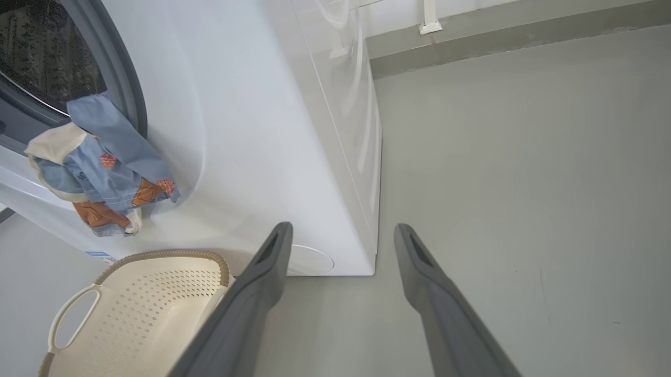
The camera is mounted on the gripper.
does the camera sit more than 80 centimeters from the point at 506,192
no
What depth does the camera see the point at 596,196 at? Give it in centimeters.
39.1
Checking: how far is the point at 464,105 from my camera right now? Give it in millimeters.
633
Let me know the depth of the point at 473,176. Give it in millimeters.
490
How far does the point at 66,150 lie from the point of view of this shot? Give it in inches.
10.4
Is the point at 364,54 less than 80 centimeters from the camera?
yes
